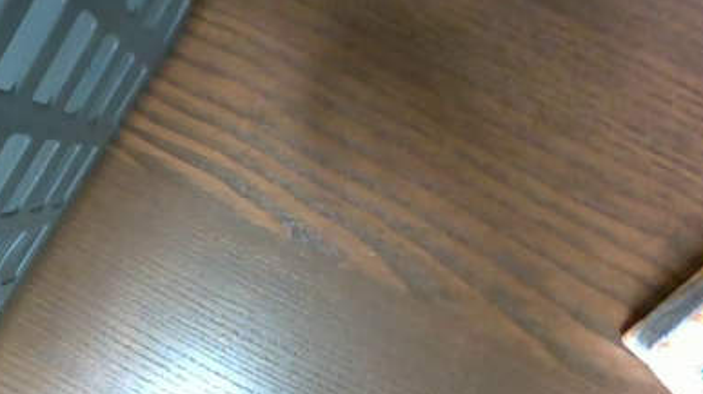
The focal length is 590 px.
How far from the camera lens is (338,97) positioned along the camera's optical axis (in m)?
0.28

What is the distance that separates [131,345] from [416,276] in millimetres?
138

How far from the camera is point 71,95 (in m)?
0.19

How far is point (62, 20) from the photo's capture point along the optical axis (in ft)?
0.51

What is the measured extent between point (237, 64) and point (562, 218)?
6.44 inches

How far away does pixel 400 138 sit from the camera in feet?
0.91

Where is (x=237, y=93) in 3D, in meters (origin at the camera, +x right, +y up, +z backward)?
(-0.054, 0.048, -0.274)

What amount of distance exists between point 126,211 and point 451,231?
0.498 feet

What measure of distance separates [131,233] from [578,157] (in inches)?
8.17

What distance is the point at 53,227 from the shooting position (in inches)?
10.29

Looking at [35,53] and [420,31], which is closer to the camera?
[35,53]

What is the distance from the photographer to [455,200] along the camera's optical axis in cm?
27.7

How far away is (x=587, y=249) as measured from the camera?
27.9cm

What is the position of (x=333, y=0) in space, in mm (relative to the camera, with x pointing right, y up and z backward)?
(-9, 90, -278)

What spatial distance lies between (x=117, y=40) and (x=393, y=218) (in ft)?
0.46

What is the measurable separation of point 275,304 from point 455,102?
0.12 metres

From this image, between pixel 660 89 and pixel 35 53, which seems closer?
pixel 35 53

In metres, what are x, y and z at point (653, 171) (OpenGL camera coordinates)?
(0.132, 0.011, -0.282)

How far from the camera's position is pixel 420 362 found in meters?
0.27

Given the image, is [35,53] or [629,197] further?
[629,197]

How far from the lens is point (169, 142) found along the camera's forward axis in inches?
10.69
